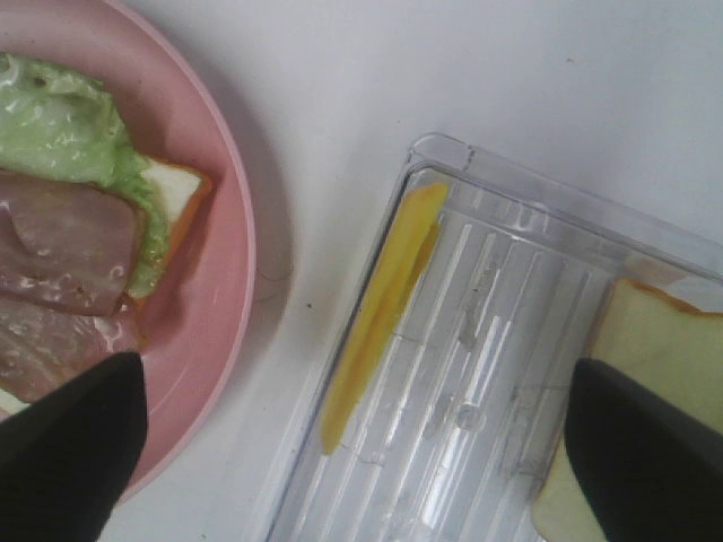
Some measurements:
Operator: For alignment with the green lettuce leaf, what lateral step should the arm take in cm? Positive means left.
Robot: 10.1
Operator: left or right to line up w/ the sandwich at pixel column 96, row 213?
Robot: left
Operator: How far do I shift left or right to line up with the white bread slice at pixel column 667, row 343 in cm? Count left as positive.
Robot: -10.8
